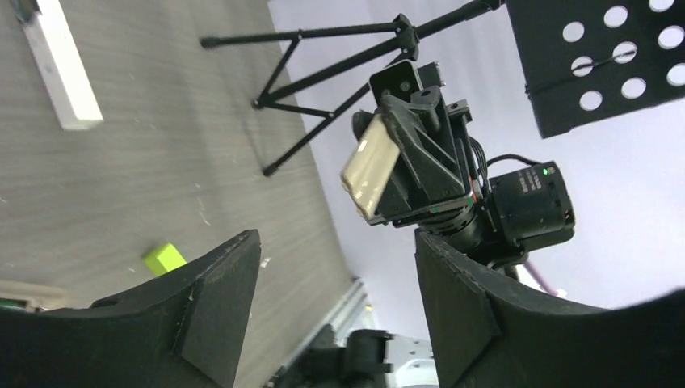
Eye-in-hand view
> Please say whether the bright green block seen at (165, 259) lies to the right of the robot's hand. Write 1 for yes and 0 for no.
0
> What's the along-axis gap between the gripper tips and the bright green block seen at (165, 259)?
0.105 metres
